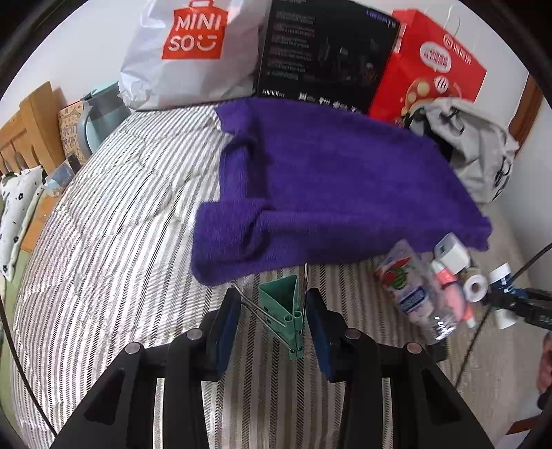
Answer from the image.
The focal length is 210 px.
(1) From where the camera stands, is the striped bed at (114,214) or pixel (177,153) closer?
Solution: the striped bed at (114,214)
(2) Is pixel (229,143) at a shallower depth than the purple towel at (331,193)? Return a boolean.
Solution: true
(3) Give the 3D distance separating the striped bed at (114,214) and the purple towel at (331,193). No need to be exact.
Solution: about 8 inches
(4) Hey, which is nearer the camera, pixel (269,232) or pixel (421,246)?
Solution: pixel (269,232)
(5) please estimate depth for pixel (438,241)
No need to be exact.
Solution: about 7 inches
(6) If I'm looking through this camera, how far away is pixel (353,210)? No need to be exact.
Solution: about 7 inches
